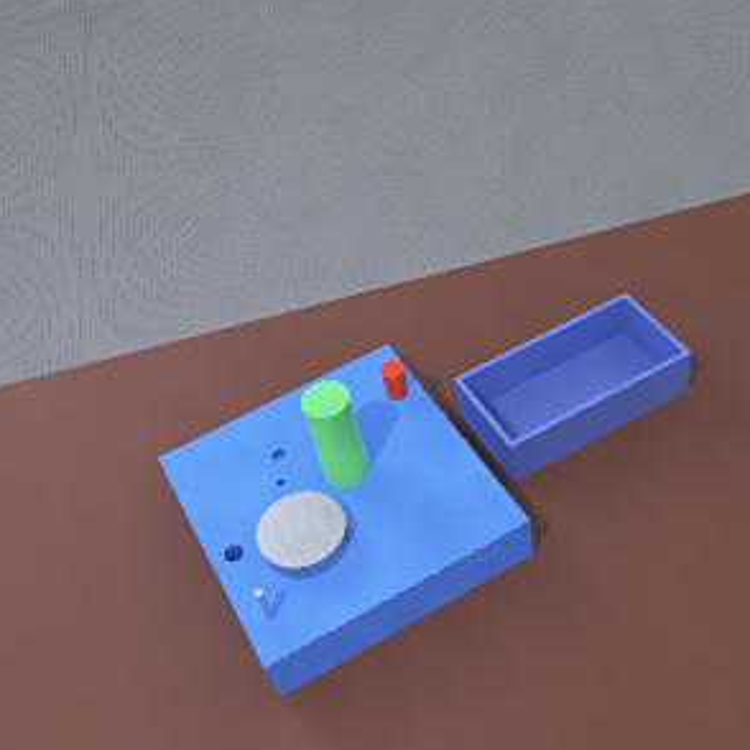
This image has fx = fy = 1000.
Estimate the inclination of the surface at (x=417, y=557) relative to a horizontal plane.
Roughly 0°.
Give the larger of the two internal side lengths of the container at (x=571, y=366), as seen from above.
Roughly 0.119 meters.
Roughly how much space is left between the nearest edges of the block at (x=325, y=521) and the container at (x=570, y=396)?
Roughly 0.018 meters.
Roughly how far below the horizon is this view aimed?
Roughly 46°.
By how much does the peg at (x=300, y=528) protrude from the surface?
Roughly 0.012 meters.
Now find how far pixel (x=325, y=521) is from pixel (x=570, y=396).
Roughly 0.183 meters.
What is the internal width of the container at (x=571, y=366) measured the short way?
Roughly 0.058 meters.
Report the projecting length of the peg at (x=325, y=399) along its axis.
Roughly 0.061 meters.
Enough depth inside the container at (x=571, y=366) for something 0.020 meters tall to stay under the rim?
Yep.
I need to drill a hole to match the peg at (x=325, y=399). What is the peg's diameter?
Roughly 0.026 meters.
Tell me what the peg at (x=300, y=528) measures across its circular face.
Roughly 0.049 meters.
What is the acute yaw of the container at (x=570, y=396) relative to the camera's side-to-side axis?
Roughly 27°.
